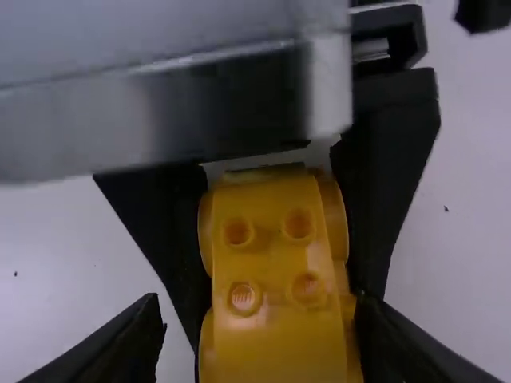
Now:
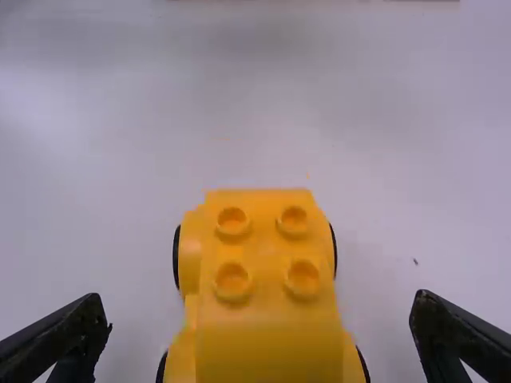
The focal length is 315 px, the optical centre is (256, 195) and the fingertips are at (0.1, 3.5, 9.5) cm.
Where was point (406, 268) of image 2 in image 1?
[436, 216]
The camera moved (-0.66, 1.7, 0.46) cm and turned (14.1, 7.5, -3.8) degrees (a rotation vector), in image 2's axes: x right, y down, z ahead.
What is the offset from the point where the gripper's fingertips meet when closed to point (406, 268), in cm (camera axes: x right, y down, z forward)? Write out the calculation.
Same point in image 1: (436, 216)
Lens distortion: small
Corrected for the turn = (436, 216) rotated by (-14.1, -7.5, 3.8) degrees = (388, 304)
Parallax in y = 304 - 268 = 36 px
Pixels from centre = 304 - 195 = 109 px
Depth = (focal length · move down - pixels from centre · move ahead) / parallax = (315 · 1.7 - 109 · 0.46) / 36 = (535.5 - 50.14) / 36 = 485.36 / 36 = 13.5 cm
Right of the camera = (x - centre x) · depth / focal length = (406 - 256) · 13.5 / 315 = 6.4 cm
Down from the camera = (y - centre y) · depth / focal length = (268 - 195) · 13.5 / 315 = 3.1 cm
Offset = (right, down, depth) - fingertips = (6.4, 3.1, 13.5) - (0.1, 3.5, 9.5) = (6.3, -0.4, 4.0) cm
Between the fingers? no
